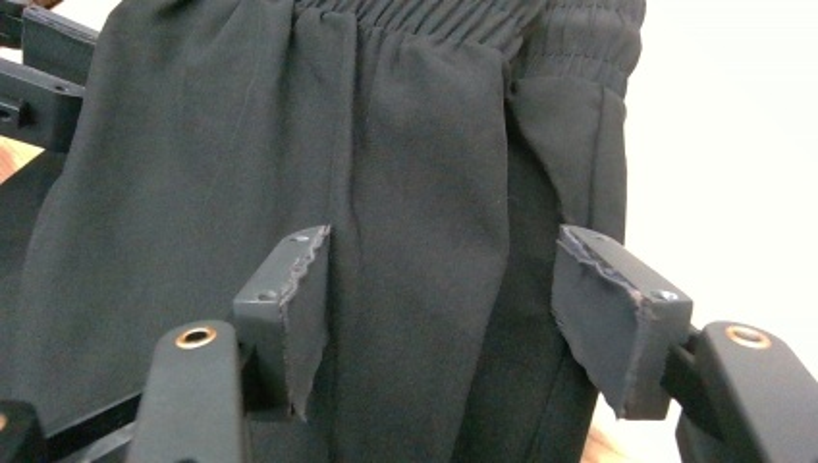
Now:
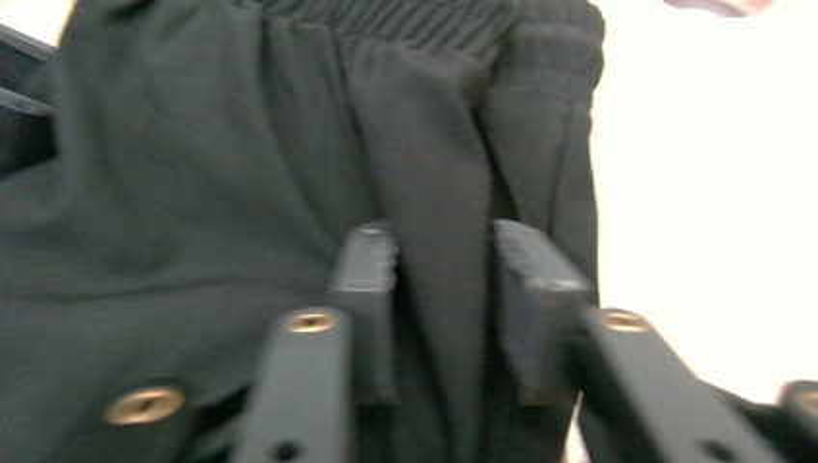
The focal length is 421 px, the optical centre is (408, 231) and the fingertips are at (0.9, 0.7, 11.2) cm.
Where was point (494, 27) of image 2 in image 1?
[519, 19]
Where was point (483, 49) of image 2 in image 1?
[507, 42]
